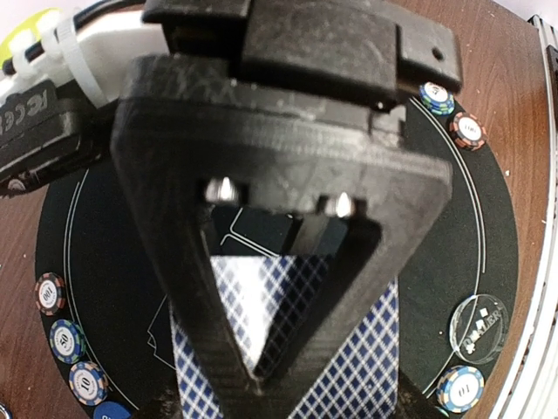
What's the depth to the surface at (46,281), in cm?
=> 20.9
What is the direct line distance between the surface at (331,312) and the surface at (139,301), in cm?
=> 21.0
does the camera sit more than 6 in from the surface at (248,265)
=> No
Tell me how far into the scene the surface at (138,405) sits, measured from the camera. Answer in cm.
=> 19.0
